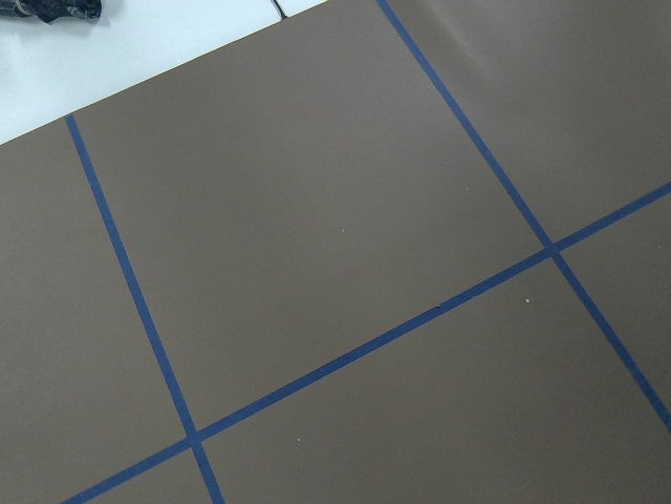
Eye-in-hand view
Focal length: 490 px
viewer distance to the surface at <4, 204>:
55 centimeters
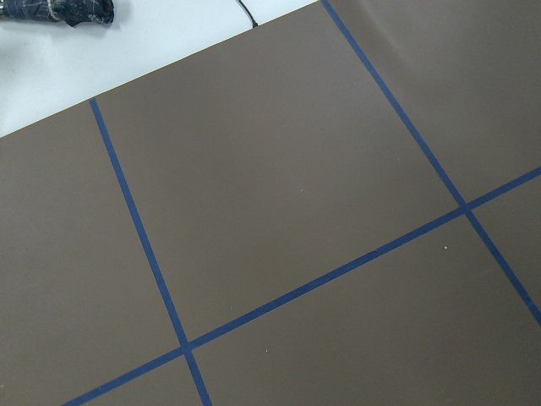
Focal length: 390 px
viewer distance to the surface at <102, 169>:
57 centimeters
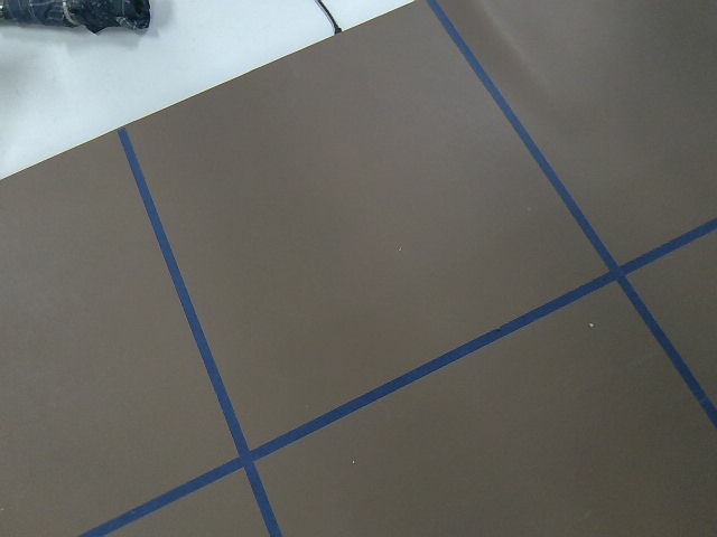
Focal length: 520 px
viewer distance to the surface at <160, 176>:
59 centimeters
